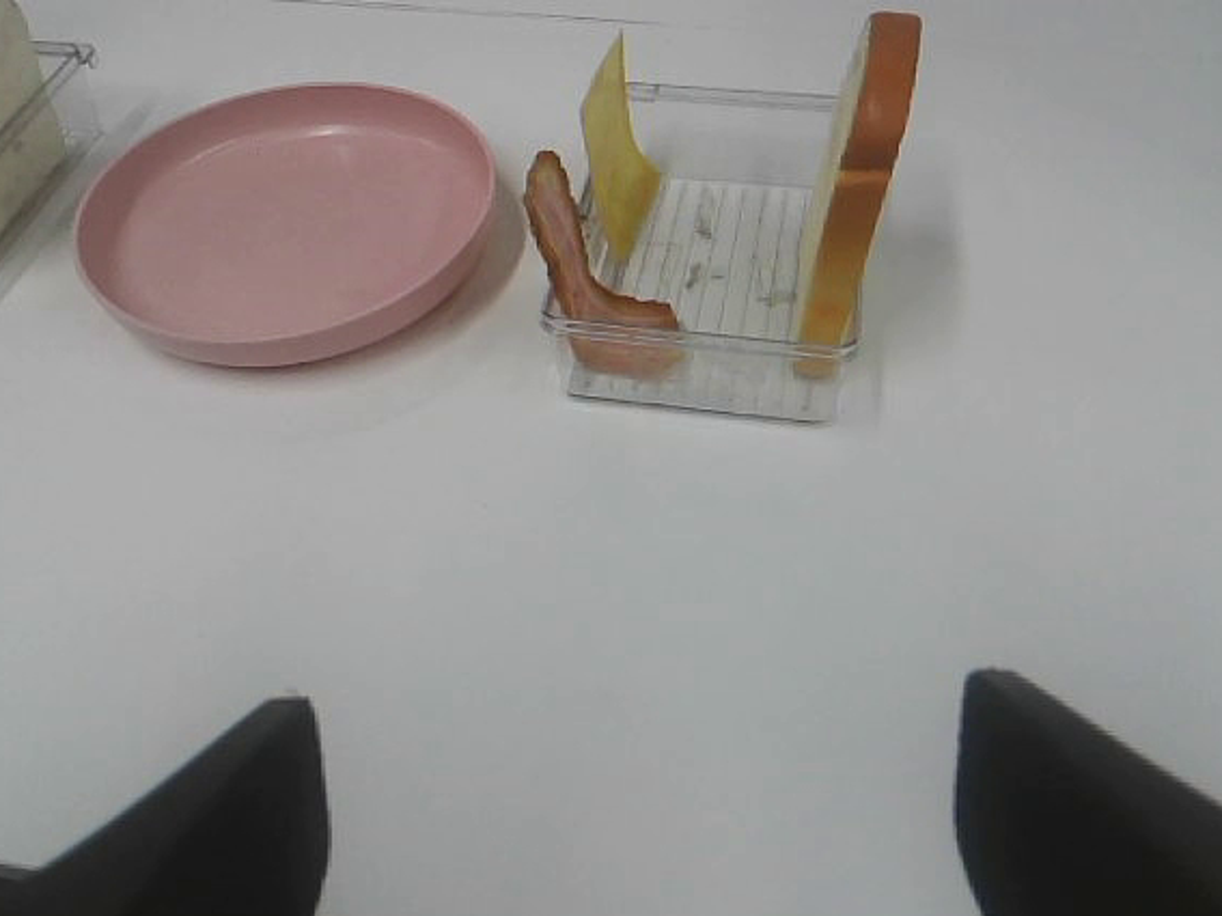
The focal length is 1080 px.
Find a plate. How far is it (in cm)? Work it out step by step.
Pixel: (287, 225)
Edge pixels: (81, 267), (493, 184)
Span in the image = sqrt((493 - 81)**2 + (267 - 184)**2) = 420 px
True span ~ 19.8 cm
Depth = focal length * true span / span in the image = 1080 * 19.8 / 420 = 50.9 cm
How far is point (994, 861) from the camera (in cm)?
11.1
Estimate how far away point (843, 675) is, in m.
0.390
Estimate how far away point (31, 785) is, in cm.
37.4
